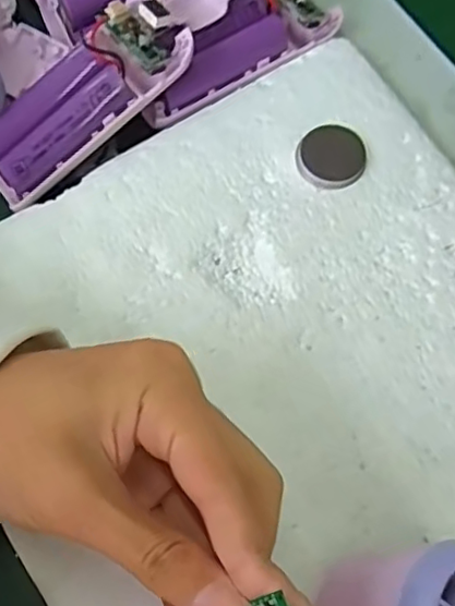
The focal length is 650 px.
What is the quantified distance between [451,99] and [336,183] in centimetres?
8.2

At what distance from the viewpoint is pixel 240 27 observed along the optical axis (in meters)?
0.339

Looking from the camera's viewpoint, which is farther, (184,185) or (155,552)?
(184,185)

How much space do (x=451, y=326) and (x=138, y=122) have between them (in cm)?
16.4

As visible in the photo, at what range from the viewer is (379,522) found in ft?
0.821

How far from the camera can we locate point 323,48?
0.348 m

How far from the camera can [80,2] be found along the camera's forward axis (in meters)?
0.336

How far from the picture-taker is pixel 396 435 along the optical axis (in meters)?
0.267

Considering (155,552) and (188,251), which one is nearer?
(155,552)

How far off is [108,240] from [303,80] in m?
0.121

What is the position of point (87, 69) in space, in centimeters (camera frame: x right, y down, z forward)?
(-6.2, -9.6, 30.4)

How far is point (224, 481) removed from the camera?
183 mm

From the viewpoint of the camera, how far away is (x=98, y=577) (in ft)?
0.747

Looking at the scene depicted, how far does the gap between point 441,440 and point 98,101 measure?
20.2cm

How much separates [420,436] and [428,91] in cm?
17.6

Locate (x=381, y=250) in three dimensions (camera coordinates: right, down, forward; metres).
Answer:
(0.065, -0.019, 0.303)

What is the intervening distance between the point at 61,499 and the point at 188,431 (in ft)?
0.140

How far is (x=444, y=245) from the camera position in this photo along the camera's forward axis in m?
0.306

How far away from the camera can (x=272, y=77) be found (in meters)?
0.339

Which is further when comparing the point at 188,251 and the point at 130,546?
the point at 188,251

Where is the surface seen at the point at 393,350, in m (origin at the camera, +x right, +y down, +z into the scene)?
(0.068, 0.023, 0.283)
